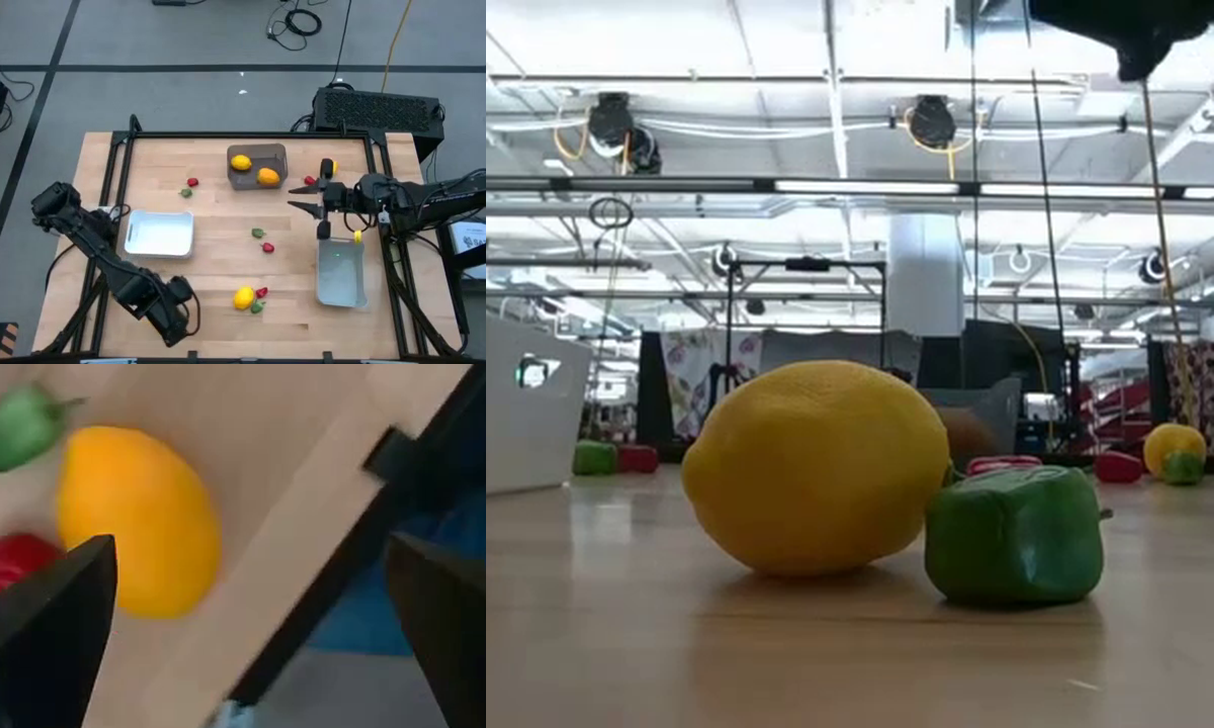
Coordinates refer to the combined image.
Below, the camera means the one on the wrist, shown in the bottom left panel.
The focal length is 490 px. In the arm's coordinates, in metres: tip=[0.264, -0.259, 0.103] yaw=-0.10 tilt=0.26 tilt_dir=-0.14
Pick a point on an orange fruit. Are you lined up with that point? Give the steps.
Orange fruit: pixel (136, 518)
Spot straight below the gripper: (186, 470)
Error right in the picture ≈ -0.019 m
Error up in the picture ≈ -0.009 m
Picture right, in the arm's axes = (cos(yaw), sin(yaw)) = (cos(-0.10), sin(-0.10)) = (0.995, -0.100)
Picture up, in the arm's axes = (-sin(yaw), cos(yaw)) = (0.100, 0.995)
Move = error right * picture right + error up * picture up = -0.019 * (0.995, -0.100) + (-0.009) * (0.100, 0.995) = (-0.020, -0.007) m
New position = tip + move = (0.264, -0.259) + (-0.020, -0.007) = (0.244, -0.266) m
Length of the move = sqrt((-0.020)^2 + (-0.007)^2) = 0.021 m
Lined up (within 0.02 m)? 0.021 >= 0.02, so no
